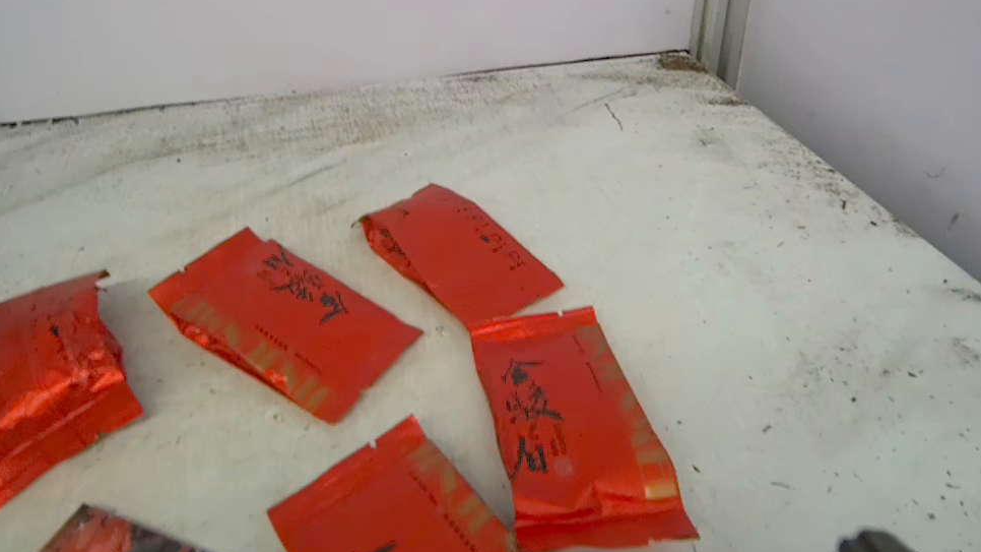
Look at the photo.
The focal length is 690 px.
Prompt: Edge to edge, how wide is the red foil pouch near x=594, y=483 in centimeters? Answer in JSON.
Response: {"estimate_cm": 5.0}

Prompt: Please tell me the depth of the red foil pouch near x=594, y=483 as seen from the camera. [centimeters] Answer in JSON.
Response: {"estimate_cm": 21.5}

